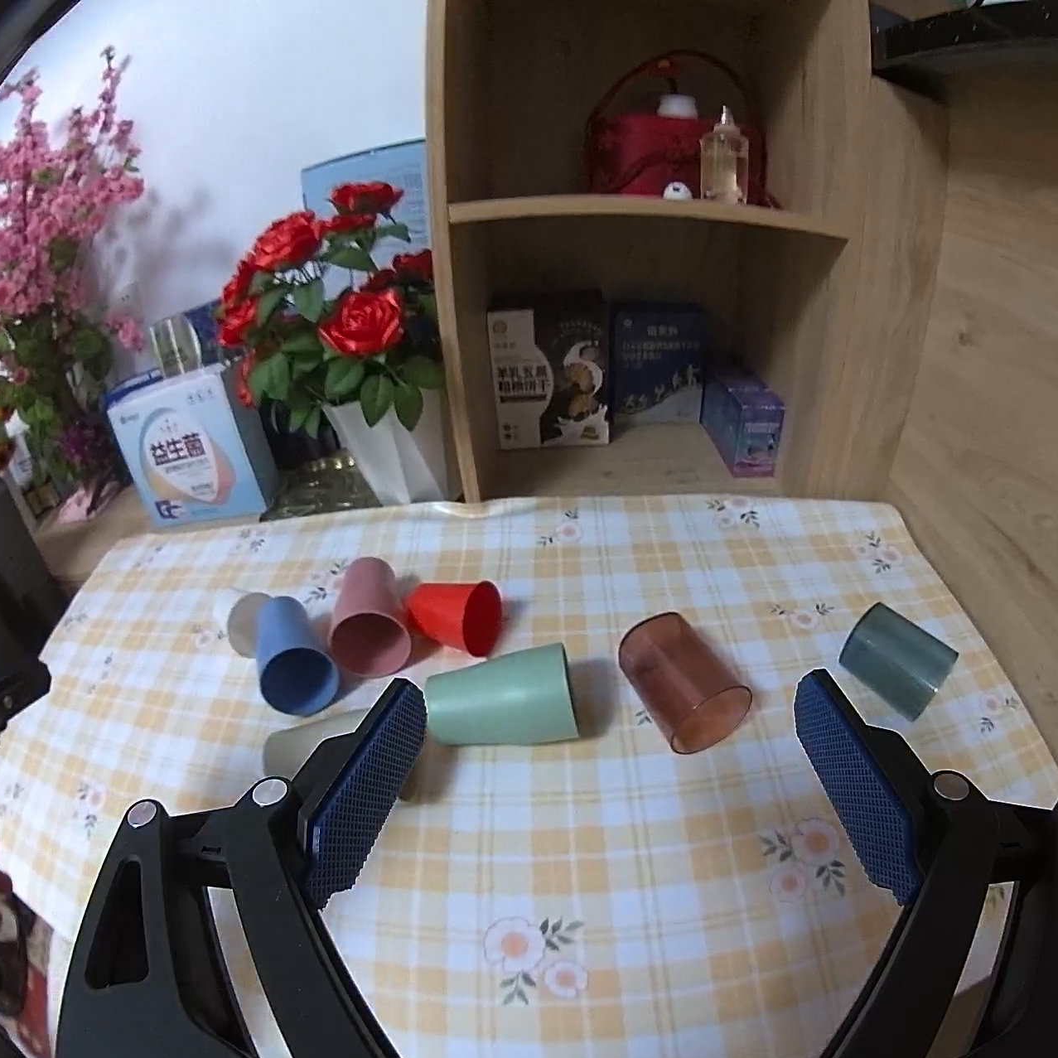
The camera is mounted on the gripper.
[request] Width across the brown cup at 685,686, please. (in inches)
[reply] That'd be about 2.5 in.
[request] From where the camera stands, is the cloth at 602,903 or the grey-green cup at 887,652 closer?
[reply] The cloth is closer.
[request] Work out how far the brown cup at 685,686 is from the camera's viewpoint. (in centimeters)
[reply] 34.0 cm or so.
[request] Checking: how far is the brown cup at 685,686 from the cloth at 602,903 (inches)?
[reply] They're about 6.3 in apart.
